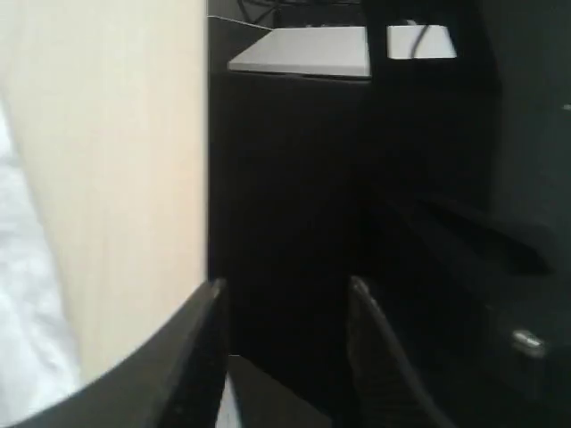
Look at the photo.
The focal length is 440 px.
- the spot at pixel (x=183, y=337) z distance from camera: 86 millimetres
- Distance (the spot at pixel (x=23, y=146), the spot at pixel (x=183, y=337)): 83 millimetres
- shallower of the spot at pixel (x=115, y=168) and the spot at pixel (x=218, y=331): the spot at pixel (x=218, y=331)
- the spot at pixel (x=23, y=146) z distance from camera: 130 millimetres
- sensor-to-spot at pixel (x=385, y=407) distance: 86 millimetres
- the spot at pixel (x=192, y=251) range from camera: 144 millimetres
